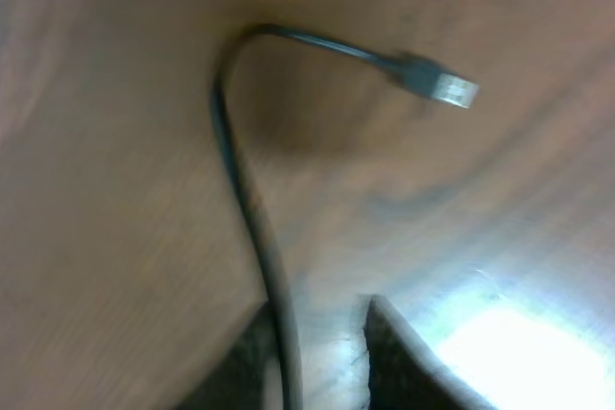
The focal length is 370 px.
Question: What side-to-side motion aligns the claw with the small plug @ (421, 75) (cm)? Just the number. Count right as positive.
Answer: 5.3

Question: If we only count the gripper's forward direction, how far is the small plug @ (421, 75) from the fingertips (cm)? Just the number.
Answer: 11.4

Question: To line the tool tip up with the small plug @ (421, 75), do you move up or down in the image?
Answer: up

